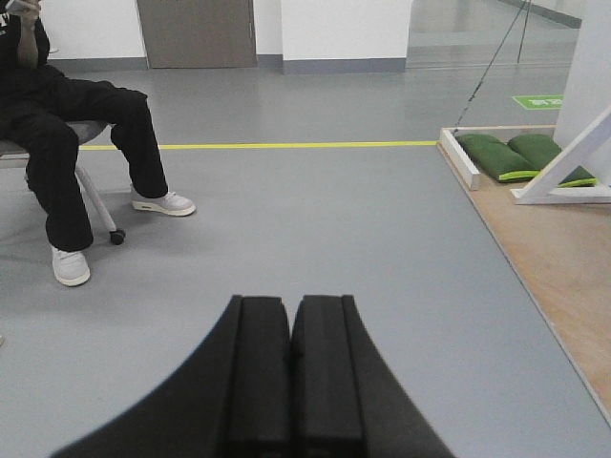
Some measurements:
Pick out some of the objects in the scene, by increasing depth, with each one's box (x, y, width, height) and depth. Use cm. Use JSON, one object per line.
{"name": "white shoe", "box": [52, 246, 39, 40], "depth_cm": 156.7}
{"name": "white wooden frame", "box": [512, 107, 99, 97], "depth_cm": 186.1}
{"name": "white shoe", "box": [131, 186, 65, 31], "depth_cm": 191.9}
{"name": "green sandbag", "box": [456, 134, 83, 48], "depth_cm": 207.1}
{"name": "green sandbag", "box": [508, 134, 89, 53], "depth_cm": 214.6}
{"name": "brown door", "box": [137, 0, 120, 68], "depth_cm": 393.6}

